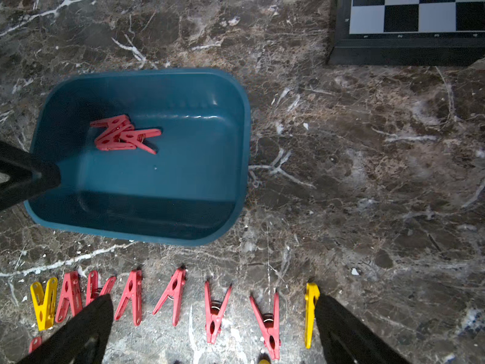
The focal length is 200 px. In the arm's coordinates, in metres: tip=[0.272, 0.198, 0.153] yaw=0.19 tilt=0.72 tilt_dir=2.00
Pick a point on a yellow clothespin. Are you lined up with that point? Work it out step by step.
Yellow clothespin: at (311, 290)
Spot straight below the gripper: (239, 265)
Error right in the image ≈ 0.072 m
Error up in the image ≈ -0.018 m
Image right, in the arm's axes = (cos(yaw), sin(yaw)) = (cos(0.19), sin(0.19)) = (0.982, 0.189)
Image up, in the arm's axes = (-sin(yaw), cos(yaw)) = (-0.189, 0.982)
Move = error right * image right + error up * image up = 0.072 * (0.982, 0.189) + (-0.018) * (-0.189, 0.982) = (0.074, -0.004) m
Goal = tip + move = (0.272, 0.198) + (0.074, -0.004) = (0.346, 0.194) m
Distance to move = sqrt(0.074^2 + (-0.004)^2) = 0.074 m
Lined up (within 0.02 m)? 0.074 >= 0.02, so no
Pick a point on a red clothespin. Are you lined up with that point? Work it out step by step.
Red clothespin: at (174, 291)
Spot straight below the gripper: (239, 265)
Error right in the image ≈ -0.072 m
Error up in the image ≈ -0.027 m
Image right, in the arm's axes = (cos(yaw), sin(yaw)) = (cos(0.19), sin(0.19)) = (0.982, 0.189)
Image up, in the arm's axes = (-sin(yaw), cos(yaw)) = (-0.189, 0.982)
Move = error right * image right + error up * image up = -0.072 * (0.982, 0.189) + (-0.027) * (-0.189, 0.982) = (-0.066, -0.040) m
Goal = tip + move = (0.272, 0.198) + (-0.066, -0.040) = (0.206, 0.158) m
Distance to move = sqrt((-0.066)^2 + (-0.040)^2) = 0.077 m
Lined up (within 0.02 m)? 0.077 >= 0.02, so no
